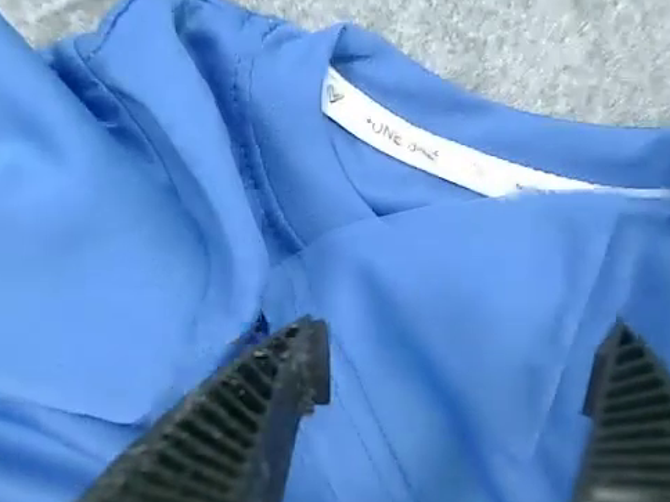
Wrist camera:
Which one's nearer, the surface at 245,462 or the surface at 446,143?
The surface at 245,462
Given the surface at 306,393 and the surface at 72,25, return the one closer to the camera.
The surface at 306,393
Camera distance of the surface at 625,115?
0.182 m
What's the 3D distance the surface at 306,393 to the surface at 446,143?
0.085 m
how far is it the surface at 245,462 to the surface at 625,115
0.149 m
how far away is the surface at 53,28 from the camera in this shot
0.167 m
What is the true 3D distance from the surface at 72,25 to the surface at 656,155?
0.162 m
Depth to the surface at 656,155, please.
0.177 m
